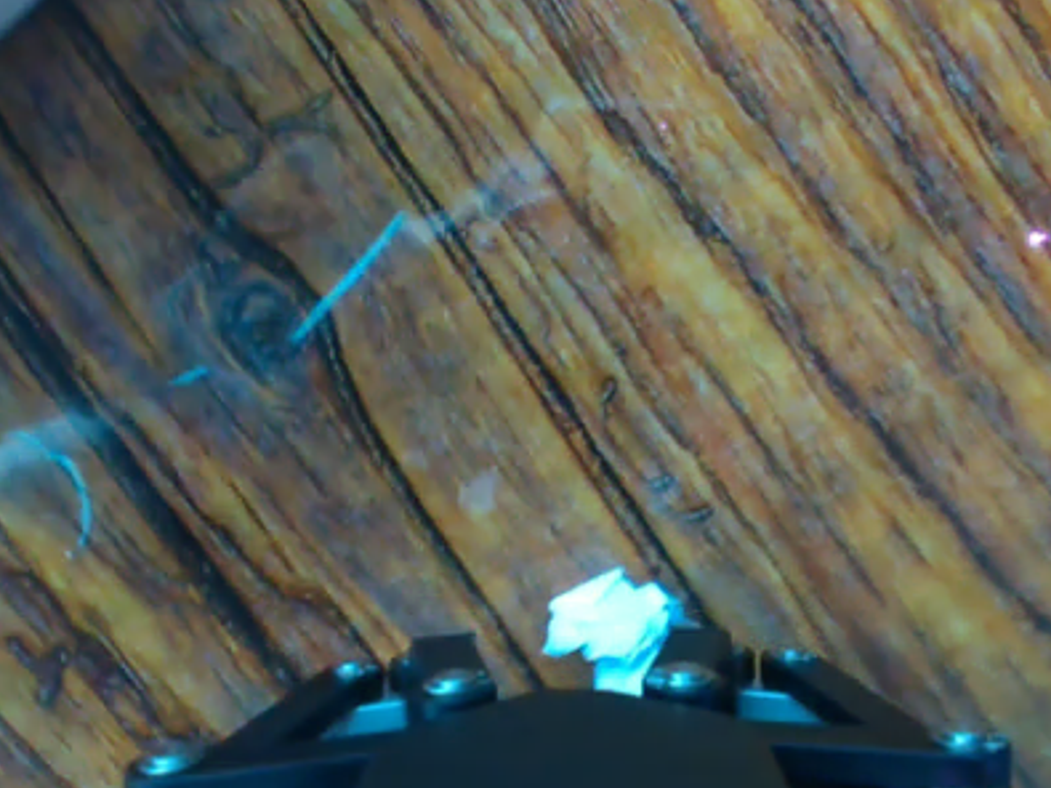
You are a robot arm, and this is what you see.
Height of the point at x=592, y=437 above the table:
0 cm
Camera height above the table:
28 cm
